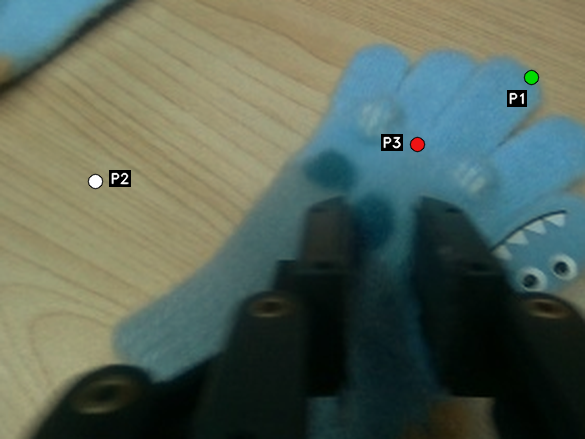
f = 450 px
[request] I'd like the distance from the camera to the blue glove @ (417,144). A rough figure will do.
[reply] 110 mm or so.
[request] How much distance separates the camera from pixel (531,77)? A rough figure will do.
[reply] Estimated at 132 mm.
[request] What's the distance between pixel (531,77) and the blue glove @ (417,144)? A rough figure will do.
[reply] Straight line: 53 mm.
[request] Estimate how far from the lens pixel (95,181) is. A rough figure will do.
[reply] The camera is 140 mm from pixel (95,181).
